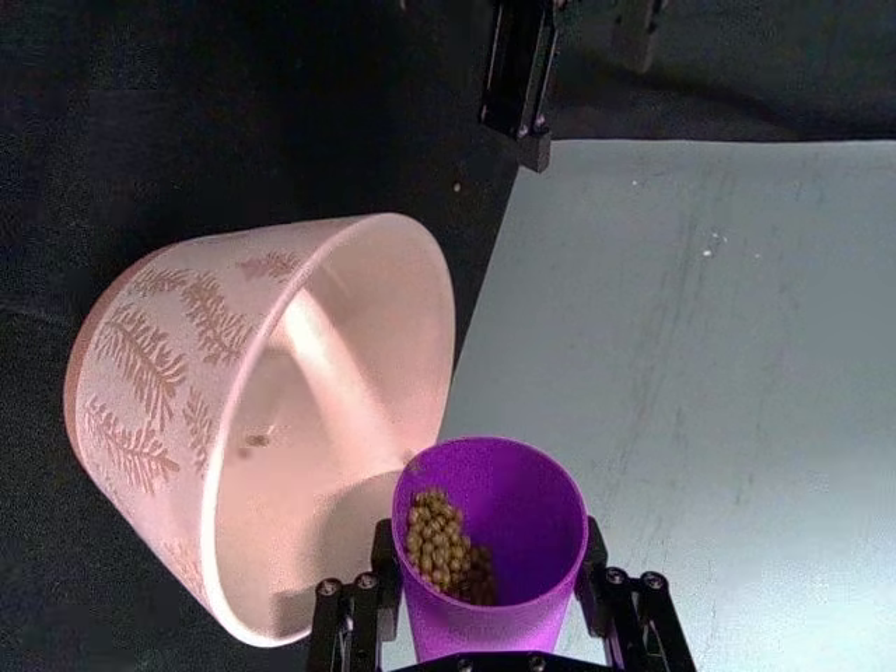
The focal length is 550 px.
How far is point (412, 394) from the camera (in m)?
0.24
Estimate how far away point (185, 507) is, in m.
0.12
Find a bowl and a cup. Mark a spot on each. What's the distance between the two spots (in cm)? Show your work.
Bowl: at (140, 364), depth ~ 13.8 cm
Cup: at (522, 521), depth ~ 16.6 cm
Difference in the image plane ~ 11.1 cm
Depth difference = 16.6 - 13.8 = 2.8 cm
Total distance = sqrt(difference in the image plane**2 + depth difference**2) = sqrt(11.1**2 + 2.8**2) = 11.4 cm
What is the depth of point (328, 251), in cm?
13.6
